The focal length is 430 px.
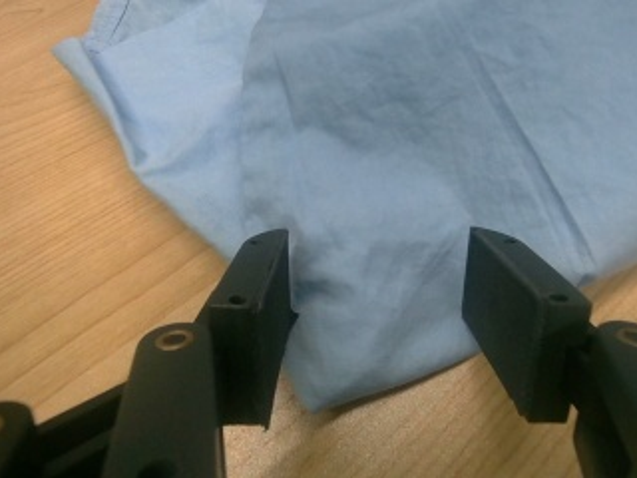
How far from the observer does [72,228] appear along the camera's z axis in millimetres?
140

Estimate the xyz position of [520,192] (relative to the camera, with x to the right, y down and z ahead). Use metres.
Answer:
(0.049, -0.011, 0.103)

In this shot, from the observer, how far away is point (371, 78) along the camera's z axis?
130mm

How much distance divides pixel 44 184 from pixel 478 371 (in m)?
0.15

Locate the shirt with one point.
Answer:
[391,188]

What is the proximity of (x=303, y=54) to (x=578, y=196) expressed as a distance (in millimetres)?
90

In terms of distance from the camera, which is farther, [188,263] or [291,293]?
[188,263]

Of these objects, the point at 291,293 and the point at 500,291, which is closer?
the point at 500,291

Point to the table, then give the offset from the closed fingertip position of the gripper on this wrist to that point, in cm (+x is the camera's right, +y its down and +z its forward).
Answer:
[20,188], offset (-11.7, -2.4, 3.9)

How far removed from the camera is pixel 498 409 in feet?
0.32

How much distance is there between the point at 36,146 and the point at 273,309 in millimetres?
131

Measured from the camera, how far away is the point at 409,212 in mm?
104

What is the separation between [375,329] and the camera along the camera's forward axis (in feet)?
0.30

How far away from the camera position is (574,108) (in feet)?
0.38

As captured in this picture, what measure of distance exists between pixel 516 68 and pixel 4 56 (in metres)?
0.20

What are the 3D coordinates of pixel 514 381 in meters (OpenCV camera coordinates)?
(0.035, 0.025, 0.075)

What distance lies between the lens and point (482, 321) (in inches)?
3.39

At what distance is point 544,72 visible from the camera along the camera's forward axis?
12.2cm

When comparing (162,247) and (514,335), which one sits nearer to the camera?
(514,335)
